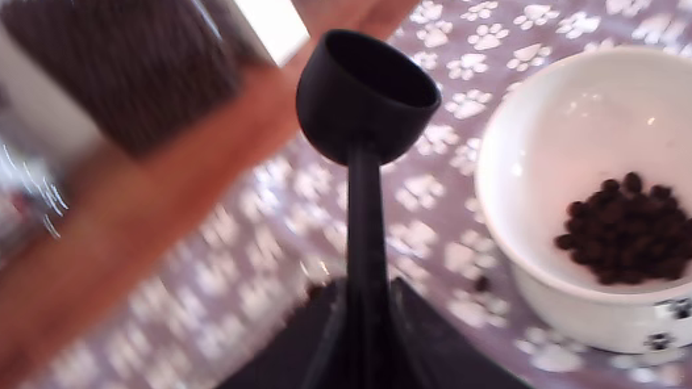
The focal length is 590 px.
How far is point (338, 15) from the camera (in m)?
0.52
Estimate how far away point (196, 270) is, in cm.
34.4
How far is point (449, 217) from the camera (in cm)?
36.8
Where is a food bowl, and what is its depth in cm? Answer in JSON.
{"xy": [603, 114], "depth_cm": 32.1}
